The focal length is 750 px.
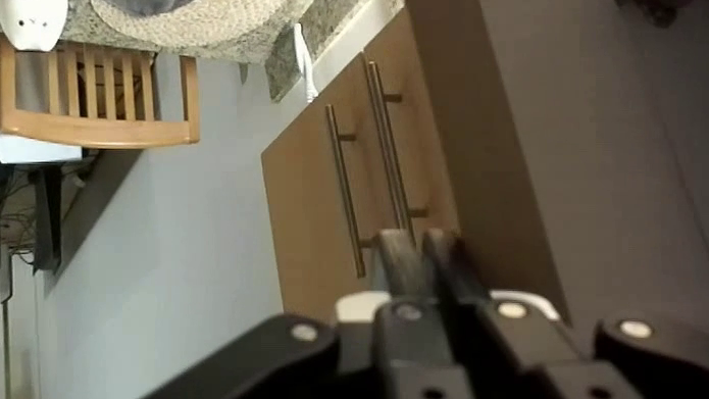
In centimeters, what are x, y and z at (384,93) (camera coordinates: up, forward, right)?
(11.1, 78.9, 3.0)

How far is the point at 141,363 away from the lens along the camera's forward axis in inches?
100.40

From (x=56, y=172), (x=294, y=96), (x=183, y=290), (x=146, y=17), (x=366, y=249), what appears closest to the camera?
(x=366, y=249)

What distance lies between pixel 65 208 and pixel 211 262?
5.164ft

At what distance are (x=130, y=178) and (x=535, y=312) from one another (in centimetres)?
267.5

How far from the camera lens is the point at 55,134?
5.447ft

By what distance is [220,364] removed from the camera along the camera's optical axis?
11.1 centimetres

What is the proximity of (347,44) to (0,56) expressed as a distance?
0.802 m

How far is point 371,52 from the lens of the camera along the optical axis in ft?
2.690

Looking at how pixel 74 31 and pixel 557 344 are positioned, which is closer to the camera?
pixel 557 344

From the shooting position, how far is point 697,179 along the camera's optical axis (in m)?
0.555

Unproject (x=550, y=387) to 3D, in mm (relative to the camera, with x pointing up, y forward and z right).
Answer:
(-26, 104, 26)

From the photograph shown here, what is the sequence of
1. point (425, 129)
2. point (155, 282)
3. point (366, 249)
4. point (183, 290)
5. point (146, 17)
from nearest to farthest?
point (425, 129) < point (366, 249) < point (146, 17) < point (183, 290) < point (155, 282)

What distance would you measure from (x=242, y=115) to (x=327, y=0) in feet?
1.608

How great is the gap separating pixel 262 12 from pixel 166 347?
4.106 ft

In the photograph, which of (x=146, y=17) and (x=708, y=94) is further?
(x=146, y=17)

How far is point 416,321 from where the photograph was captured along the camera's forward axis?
127mm

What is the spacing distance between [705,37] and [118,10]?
3.606 feet

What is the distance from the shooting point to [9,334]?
390.5 centimetres

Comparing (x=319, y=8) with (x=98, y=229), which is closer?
(x=319, y=8)

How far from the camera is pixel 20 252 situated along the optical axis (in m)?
3.164

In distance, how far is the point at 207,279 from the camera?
2.077 meters

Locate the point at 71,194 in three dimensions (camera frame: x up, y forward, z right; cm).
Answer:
(2.3, 325.2, -126.5)
